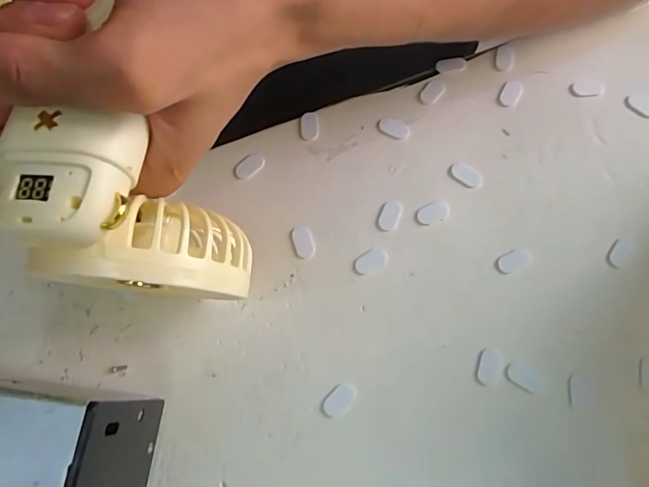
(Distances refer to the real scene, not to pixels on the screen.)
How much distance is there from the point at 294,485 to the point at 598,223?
0.689ft

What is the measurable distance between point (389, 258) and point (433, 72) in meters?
0.122

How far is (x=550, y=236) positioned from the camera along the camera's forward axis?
0.253 metres

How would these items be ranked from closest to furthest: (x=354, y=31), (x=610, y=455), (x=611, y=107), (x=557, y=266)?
(x=354, y=31) < (x=610, y=455) < (x=557, y=266) < (x=611, y=107)

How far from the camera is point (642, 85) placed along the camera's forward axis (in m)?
0.277

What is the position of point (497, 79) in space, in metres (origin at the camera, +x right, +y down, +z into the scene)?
(0.104, -0.099, 0.281)

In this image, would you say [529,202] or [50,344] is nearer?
[50,344]

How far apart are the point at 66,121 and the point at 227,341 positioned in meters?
0.135

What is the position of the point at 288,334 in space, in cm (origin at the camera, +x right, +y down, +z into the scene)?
(-1.9, 4.7, 23.5)

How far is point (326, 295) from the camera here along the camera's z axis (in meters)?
0.241

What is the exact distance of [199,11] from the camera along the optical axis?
13.0 cm

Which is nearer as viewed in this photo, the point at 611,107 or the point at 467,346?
the point at 467,346

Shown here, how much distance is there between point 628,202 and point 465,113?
0.101 metres

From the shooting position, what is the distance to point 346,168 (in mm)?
262

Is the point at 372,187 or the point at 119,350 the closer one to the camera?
the point at 119,350

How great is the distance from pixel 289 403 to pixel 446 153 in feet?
0.532

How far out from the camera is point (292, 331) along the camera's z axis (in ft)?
0.772

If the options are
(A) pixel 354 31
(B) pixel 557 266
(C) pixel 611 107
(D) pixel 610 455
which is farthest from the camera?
(C) pixel 611 107

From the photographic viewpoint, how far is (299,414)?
22.4 cm

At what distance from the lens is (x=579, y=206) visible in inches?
10.14

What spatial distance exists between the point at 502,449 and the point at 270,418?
0.366ft

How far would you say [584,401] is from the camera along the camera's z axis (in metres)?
0.226

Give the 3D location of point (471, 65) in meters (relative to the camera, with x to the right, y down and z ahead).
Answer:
(0.090, -0.109, 0.283)
